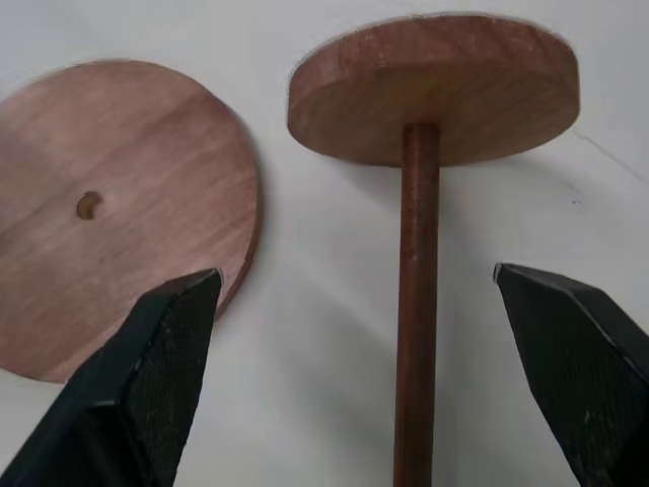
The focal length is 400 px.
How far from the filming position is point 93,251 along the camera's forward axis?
167 mm

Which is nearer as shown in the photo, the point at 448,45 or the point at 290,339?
the point at 448,45

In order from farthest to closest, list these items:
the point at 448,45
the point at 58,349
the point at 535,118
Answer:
1. the point at 58,349
2. the point at 535,118
3. the point at 448,45

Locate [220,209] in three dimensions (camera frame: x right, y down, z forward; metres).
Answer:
(-0.041, -0.014, 0.168)

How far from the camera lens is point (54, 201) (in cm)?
17.3

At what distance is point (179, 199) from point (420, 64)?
0.375 feet

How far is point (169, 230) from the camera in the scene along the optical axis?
6.57 inches

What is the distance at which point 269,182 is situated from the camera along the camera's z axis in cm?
18.0

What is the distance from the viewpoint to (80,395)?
0.06 meters

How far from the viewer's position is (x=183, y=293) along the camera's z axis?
7.6 cm

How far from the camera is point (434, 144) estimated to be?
0.13 metres

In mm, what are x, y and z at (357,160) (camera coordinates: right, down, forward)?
(16, -35, 168)

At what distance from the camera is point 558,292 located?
0.08m

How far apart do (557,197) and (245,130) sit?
141mm

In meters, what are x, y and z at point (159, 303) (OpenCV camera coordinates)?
(-0.029, 0.011, 0.072)

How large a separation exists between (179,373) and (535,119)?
0.12m

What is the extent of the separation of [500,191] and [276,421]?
0.13m

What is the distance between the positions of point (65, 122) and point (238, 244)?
4.03 inches

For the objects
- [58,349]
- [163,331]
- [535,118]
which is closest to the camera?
[163,331]

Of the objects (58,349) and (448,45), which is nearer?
(448,45)

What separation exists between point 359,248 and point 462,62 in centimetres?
8.9

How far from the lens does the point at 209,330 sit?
91 mm
